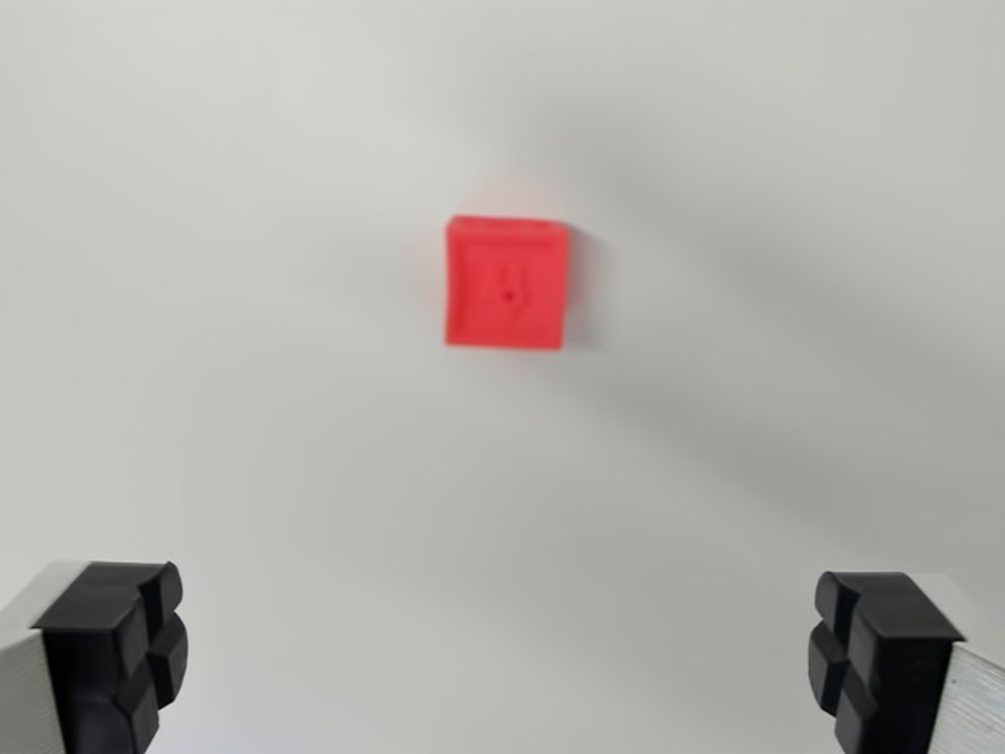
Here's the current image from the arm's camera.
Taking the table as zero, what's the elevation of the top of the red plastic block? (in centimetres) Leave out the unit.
5.0
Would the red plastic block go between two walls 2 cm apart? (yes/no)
no
